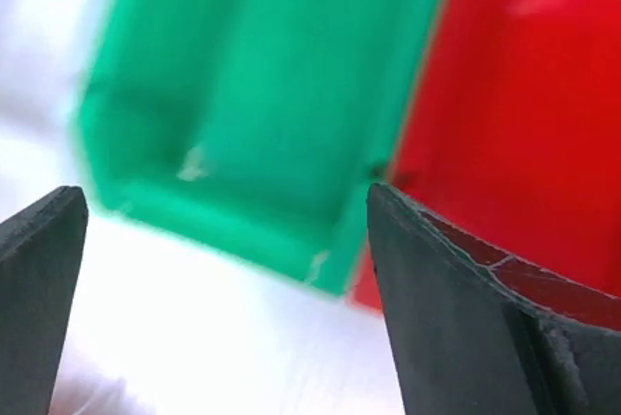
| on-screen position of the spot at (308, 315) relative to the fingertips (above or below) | below |
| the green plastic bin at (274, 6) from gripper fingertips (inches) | 6.8 |
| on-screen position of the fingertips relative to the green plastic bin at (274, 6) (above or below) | below |
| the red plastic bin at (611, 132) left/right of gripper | right |
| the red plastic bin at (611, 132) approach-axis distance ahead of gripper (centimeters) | 8.4 |
